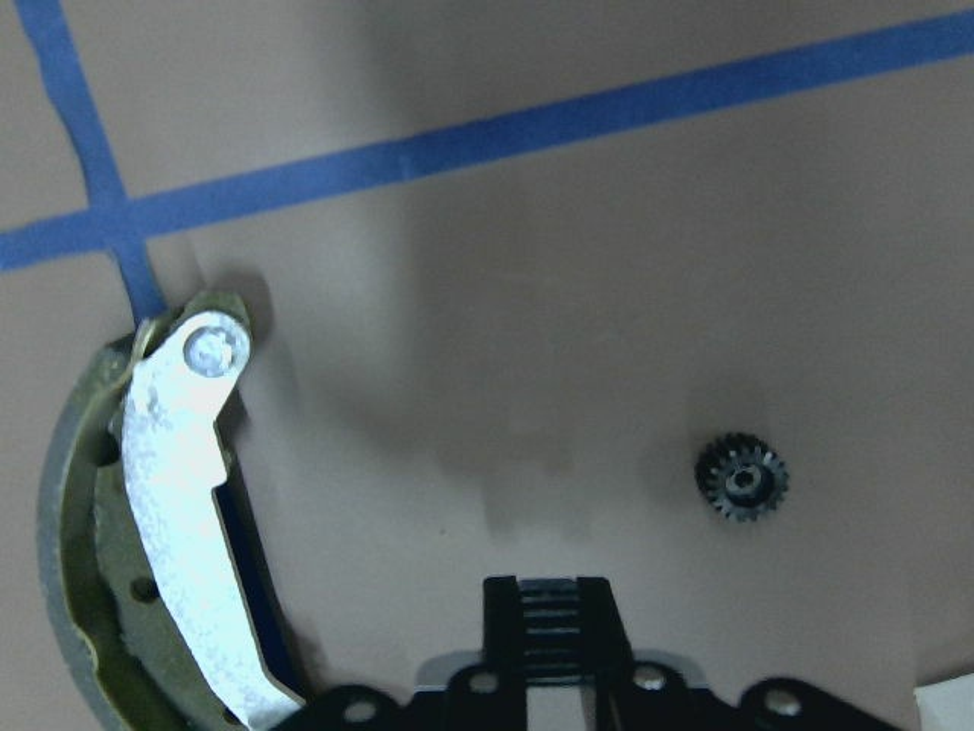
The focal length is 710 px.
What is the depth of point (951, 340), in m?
0.18
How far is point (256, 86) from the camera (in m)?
0.16
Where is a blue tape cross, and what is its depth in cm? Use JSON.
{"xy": [116, 224], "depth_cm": 16.9}
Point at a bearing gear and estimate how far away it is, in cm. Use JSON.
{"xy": [741, 475], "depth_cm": 18.5}
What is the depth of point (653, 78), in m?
0.17
